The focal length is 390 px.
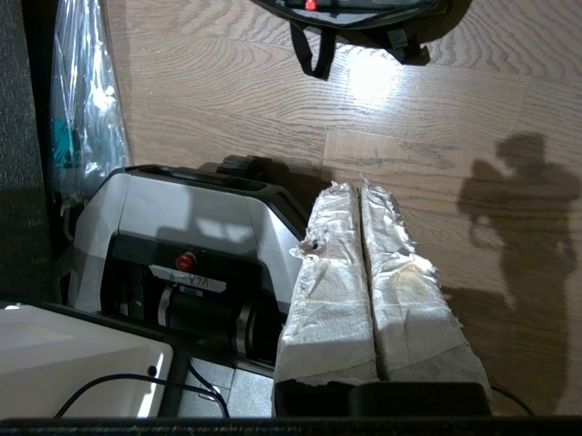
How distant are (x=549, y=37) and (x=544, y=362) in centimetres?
61.1

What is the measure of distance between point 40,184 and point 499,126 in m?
0.914

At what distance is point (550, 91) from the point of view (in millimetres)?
607

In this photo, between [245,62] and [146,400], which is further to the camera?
[245,62]

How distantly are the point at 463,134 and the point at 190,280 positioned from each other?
526 mm

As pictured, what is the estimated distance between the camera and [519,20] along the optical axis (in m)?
0.595

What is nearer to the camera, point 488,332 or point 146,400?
point 146,400

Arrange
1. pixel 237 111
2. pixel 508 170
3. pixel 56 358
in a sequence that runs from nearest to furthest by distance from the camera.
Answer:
1. pixel 56 358
2. pixel 508 170
3. pixel 237 111

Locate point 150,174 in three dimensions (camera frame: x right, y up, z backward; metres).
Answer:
(-0.208, 0.064, -0.599)

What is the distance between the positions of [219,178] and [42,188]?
0.495 meters

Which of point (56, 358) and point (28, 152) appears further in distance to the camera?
point (28, 152)

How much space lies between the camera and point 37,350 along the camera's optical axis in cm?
33.5

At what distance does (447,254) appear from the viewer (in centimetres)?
74.1

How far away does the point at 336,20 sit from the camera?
552 millimetres

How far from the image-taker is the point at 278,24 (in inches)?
28.23

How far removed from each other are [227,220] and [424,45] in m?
0.443

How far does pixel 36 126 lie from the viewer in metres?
0.826

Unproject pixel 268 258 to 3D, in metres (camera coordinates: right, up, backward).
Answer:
(-0.032, -0.059, -0.561)

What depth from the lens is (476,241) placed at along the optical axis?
71.7cm

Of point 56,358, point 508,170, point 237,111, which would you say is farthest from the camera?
point 237,111

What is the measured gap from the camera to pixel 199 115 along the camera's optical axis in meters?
0.820

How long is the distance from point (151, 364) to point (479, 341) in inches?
25.93

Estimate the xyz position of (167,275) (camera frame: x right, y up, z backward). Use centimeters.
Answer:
(-19.6, -9.3, -63.6)
